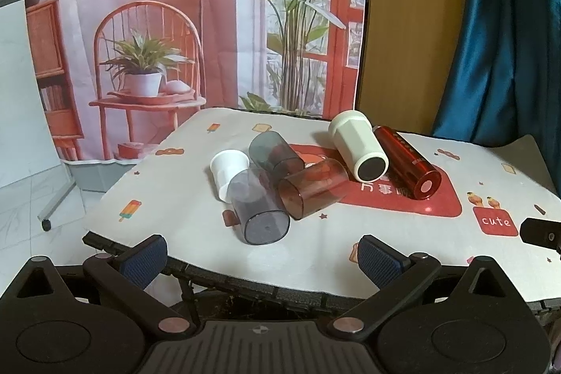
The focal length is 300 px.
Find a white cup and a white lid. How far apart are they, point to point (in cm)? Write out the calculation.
White cup: pixel (357, 145), depth ≈ 47.9 cm
White lid: pixel (228, 171), depth ≈ 43.3 cm
Gap in the image plane ≈ 21.4 cm
Depth gap = 47.9 − 43.3 = 4.6 cm
Total distance = √(gap in the image plane² + depth gap²) = √(21.4² + 4.6²) = 21.9 cm
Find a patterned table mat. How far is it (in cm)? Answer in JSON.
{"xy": [346, 240], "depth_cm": 38.1}
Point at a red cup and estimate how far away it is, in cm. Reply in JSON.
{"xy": [407, 160], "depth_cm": 46.6}
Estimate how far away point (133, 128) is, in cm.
100.5
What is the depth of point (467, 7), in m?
0.459
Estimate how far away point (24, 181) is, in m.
1.261
